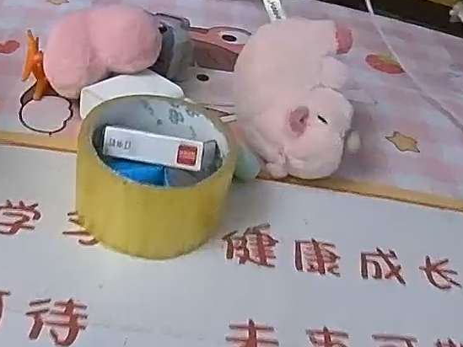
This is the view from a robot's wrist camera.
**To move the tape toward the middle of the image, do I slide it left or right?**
Right.

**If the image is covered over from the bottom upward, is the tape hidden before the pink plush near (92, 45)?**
Yes.

